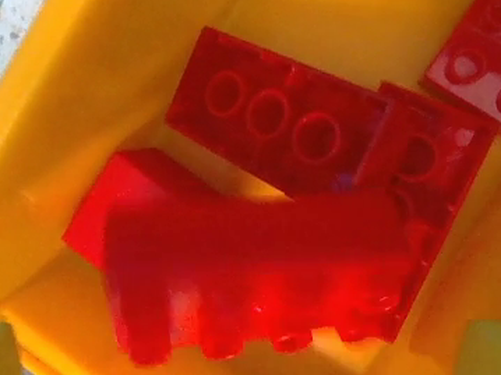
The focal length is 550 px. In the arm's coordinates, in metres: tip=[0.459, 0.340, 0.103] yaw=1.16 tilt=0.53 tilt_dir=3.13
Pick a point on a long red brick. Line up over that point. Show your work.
Long red brick: pixel (257, 273)
Spot straight below the gripper: (260, 315)
Gap right in the image ≈ 0.000 m
Gap up in the image ≈ 0.009 m
Image right, in the arm's axes = (cos(yaw), sin(yaw)) = (cos(1.16), sin(1.16)) = (0.399, 0.917)
Image up, in the arm's axes = (-sin(yaw), cos(yaw)) = (-0.917, 0.399)
Move = gap right · image right + gap up · image up = 0.000 · (0.399, 0.917) + 0.009 · (-0.917, 0.399) = (-0.008, 0.004) m
New position = tip + move = (0.459, 0.340) + (-0.008, 0.004) = (0.451, 0.344) m
Distance to move = √((-0.008)² + 0.004²) = 0.009 m
Lined up before moving (within 0.02 m)? 0.009 < 0.02, so yes
